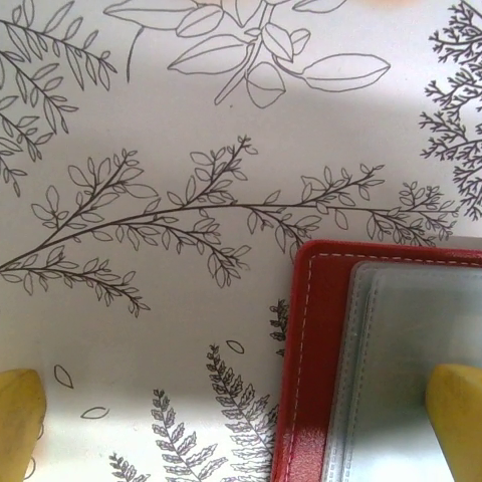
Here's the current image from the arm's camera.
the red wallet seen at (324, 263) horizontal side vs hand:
Right
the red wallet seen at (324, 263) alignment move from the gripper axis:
0.021 m right, 0.026 m up
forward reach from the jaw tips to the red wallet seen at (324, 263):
0.013 m
